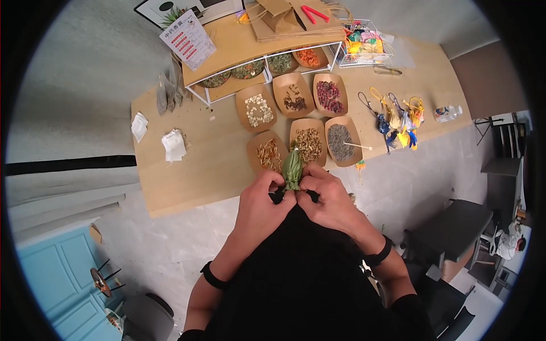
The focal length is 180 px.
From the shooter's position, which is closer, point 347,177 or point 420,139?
point 420,139

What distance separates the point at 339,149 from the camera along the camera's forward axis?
57.1 cm

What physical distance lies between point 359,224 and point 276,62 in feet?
1.988

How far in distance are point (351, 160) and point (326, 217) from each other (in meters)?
0.403

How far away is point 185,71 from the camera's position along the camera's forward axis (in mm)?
409

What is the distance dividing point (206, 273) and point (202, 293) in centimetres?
4.5

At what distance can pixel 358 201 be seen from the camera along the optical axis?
1444 mm

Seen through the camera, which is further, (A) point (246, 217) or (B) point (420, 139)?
(B) point (420, 139)

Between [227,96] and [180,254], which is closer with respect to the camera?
[227,96]

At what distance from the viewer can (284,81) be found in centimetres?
57.3

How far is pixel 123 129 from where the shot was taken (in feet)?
1.833

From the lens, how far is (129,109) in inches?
24.52

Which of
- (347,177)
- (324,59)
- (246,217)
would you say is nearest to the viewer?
(246,217)

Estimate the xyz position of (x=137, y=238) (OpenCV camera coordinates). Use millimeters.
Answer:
(-1511, 724, 1438)

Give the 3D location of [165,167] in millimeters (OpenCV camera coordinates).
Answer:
(-421, -31, 609)

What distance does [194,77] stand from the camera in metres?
0.410

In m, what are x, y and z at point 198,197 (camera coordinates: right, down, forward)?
(-0.272, 0.084, 0.612)

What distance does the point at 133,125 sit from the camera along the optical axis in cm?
61.1

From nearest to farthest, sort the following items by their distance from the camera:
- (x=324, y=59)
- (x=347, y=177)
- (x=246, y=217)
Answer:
(x=246, y=217)
(x=324, y=59)
(x=347, y=177)

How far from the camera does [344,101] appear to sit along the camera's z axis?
555 millimetres

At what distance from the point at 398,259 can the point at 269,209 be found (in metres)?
0.282

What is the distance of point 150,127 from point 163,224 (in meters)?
1.175

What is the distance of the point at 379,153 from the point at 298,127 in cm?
33.1
